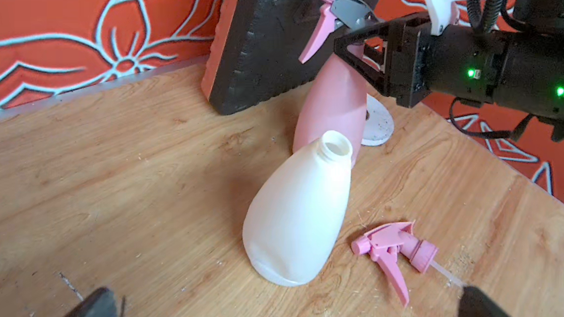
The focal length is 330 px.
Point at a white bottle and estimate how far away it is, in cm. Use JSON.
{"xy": [299, 204], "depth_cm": 25.4}
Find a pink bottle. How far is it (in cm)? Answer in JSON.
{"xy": [336, 104], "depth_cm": 37.9}
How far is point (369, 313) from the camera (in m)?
0.310
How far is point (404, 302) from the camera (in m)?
0.307
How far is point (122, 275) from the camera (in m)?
0.275
